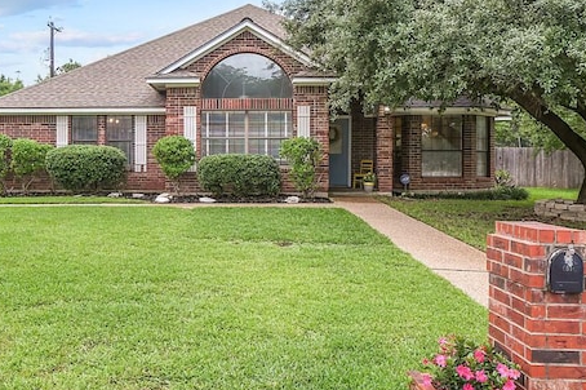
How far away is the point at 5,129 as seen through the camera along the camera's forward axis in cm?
1523

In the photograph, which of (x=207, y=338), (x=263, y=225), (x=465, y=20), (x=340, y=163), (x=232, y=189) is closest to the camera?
(x=207, y=338)

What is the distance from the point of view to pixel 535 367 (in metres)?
2.64

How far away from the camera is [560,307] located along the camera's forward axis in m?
2.60

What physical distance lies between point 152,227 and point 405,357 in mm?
6275

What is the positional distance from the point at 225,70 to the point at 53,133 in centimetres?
569

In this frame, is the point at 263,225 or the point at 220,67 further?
the point at 220,67

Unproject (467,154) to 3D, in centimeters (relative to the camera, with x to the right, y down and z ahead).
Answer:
(541, -127, 1631)

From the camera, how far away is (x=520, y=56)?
22.5ft

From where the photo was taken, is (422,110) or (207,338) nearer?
(207,338)

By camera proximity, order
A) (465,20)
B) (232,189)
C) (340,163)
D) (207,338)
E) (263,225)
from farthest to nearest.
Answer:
(340,163) > (232,189) > (263,225) > (465,20) > (207,338)

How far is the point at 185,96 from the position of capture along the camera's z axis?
552 inches

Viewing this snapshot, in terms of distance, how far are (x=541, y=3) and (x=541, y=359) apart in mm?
6067

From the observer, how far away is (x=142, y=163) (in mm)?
15303

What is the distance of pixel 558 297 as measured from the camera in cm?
259

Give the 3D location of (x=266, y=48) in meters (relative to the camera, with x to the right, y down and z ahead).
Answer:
(-0.72, -3.94, 13.79)

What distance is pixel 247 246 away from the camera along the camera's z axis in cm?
757

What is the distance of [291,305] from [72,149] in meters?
11.5

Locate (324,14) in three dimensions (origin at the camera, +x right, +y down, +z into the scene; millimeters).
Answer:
(708, -4052, 11543)

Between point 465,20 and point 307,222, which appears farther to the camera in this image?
point 307,222

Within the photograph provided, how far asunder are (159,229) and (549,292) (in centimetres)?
714

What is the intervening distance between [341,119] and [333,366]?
43.6ft

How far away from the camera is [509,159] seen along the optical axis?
2205 centimetres
